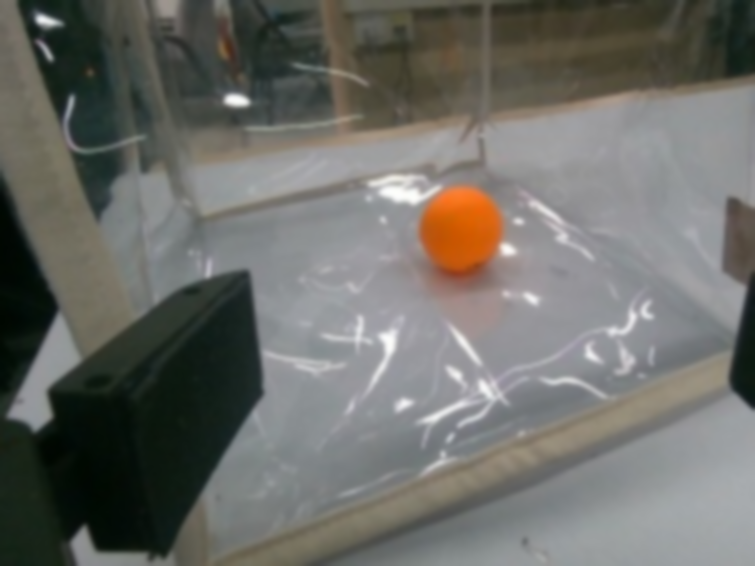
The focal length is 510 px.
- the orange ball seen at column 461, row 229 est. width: 4.1 centimetres
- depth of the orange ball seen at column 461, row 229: 24.1 centimetres
